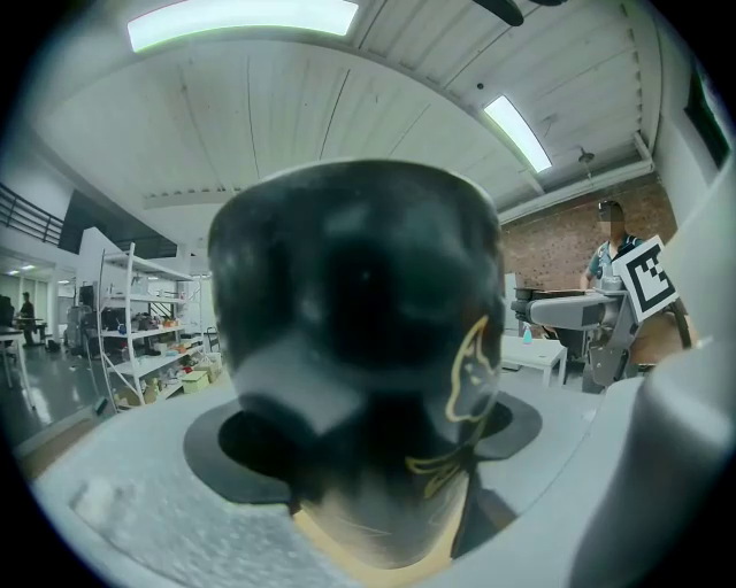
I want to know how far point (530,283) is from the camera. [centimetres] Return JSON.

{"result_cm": 215.5}

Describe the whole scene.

A glossy black object with gold markings fills the middle of a wide, curved view, with a dark flat piece around its lower part and a light surface beneath it. Behind it on the left are white shelves holding assorted items, and on the right a person stands near a robot arm and a black-and-white square marker, with a brick wall behind. Bright light panels hang from a pale ceiling overhead.

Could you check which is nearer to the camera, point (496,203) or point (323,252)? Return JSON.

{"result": "point (323,252)"}

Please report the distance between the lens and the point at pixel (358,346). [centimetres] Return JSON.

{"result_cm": 9.8}

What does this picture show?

It shows a fisheye close-up of a shiny black cup-like object with gold line decoration, on a light surface in a workshop-like room.

